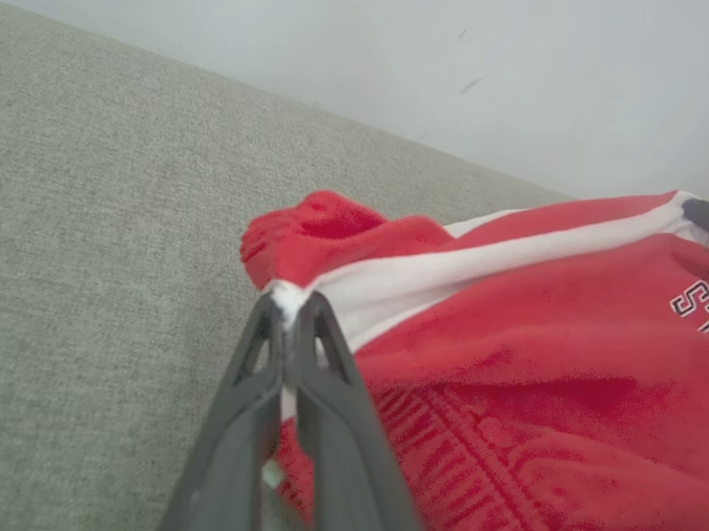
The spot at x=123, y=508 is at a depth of 4 inches.
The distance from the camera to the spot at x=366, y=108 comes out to 18 inches.
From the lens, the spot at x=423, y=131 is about 19 inches away.
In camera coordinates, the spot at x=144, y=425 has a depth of 4 inches.
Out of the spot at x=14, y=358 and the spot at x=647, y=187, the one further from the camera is the spot at x=647, y=187.
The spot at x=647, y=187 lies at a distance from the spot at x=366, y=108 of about 13 inches.
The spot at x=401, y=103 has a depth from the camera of 18 inches.
